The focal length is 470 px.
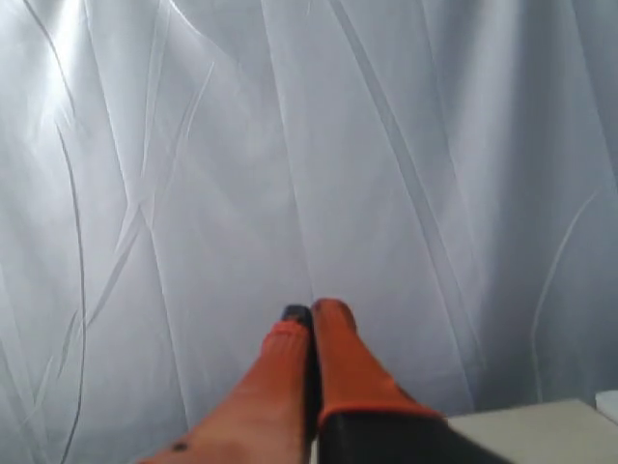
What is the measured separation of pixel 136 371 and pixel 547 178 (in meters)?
0.747

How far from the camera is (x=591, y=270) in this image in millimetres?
772

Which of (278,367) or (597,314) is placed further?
(597,314)

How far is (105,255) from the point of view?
805mm

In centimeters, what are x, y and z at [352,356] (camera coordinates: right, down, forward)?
(0.8, 2.7, 9.0)

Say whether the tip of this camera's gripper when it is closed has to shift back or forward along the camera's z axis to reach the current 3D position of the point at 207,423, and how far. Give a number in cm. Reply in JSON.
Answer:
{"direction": "back", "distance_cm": 5.1}

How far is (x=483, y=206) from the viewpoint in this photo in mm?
768

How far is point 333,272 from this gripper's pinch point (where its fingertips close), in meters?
0.675

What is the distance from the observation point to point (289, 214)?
0.784m

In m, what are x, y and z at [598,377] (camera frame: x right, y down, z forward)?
(0.483, 0.276, 0.798)

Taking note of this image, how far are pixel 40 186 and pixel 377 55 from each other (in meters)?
0.594

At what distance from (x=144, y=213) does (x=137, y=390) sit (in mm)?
304

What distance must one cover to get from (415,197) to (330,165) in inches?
5.80

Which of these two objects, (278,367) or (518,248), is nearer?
(278,367)

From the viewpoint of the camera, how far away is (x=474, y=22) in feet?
2.447

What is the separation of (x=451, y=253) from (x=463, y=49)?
1.061 feet

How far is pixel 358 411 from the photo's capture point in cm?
7.2

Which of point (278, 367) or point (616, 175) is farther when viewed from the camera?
point (616, 175)

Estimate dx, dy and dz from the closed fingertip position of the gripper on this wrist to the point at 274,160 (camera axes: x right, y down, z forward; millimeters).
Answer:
(-56, -116, 657)

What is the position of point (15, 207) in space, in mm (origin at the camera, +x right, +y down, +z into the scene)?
(-491, -7, 808)

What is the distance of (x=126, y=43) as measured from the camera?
77.5cm

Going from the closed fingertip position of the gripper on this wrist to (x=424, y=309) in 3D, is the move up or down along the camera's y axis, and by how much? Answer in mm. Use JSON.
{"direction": "down", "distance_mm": 129}

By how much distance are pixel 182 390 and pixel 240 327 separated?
5.83 inches

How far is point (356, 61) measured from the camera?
75.8cm

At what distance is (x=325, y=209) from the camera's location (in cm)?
78.0
